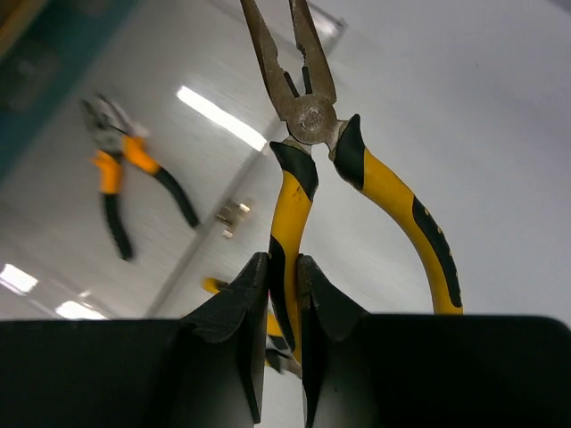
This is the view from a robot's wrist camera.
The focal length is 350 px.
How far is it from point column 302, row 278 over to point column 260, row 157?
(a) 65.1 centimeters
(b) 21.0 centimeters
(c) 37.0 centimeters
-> (b) 21.0 centimeters
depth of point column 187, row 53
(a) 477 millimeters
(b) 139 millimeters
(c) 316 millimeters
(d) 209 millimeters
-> (c) 316 millimeters
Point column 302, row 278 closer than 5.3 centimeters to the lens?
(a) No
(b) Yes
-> (a) No
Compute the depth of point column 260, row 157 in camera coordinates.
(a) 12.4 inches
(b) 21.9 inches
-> (a) 12.4 inches
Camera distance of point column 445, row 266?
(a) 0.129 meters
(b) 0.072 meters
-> (a) 0.129 meters
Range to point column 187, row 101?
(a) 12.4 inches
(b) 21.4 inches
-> (a) 12.4 inches
